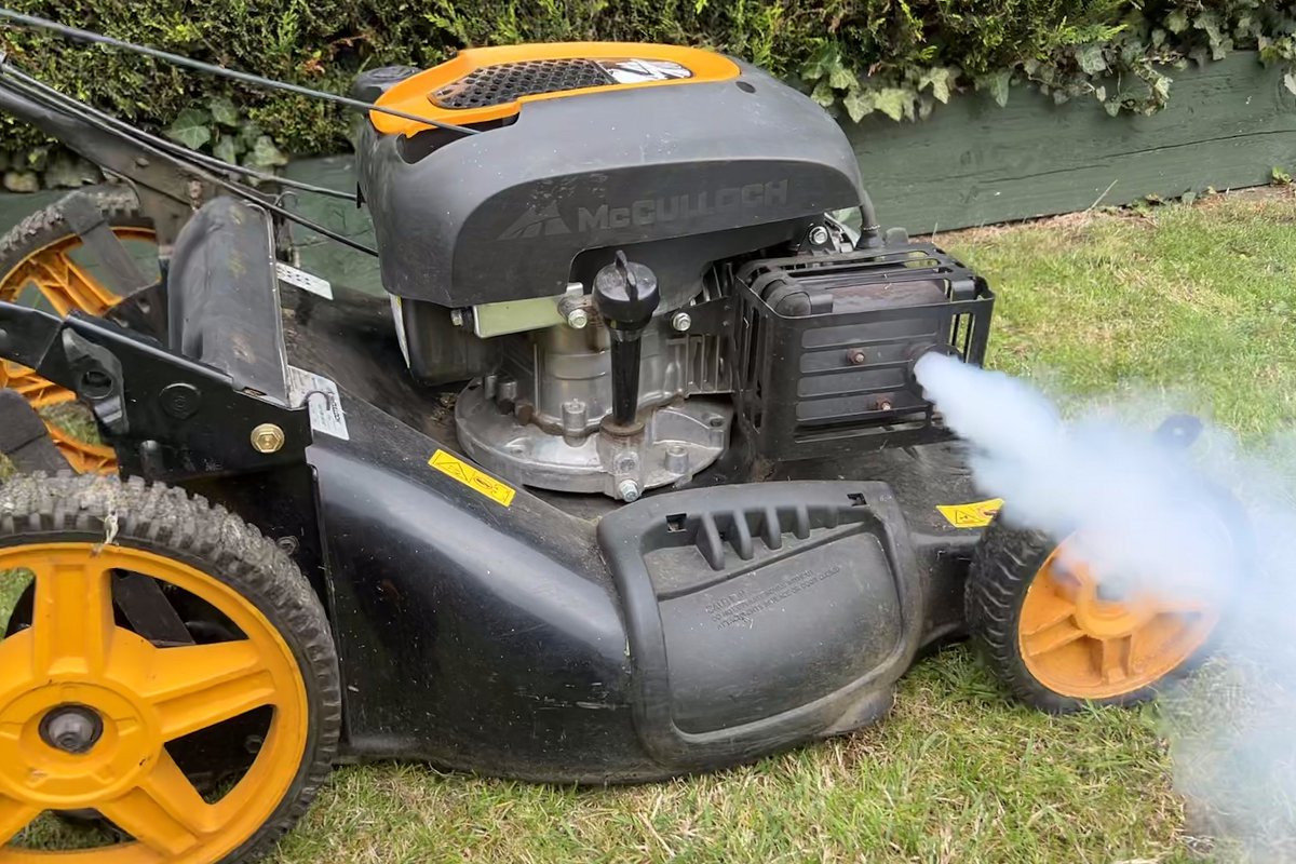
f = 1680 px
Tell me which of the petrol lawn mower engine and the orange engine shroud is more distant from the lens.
The orange engine shroud
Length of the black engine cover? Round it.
34 centimetres
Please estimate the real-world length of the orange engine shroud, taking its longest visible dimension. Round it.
29 centimetres
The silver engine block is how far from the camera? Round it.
132 centimetres
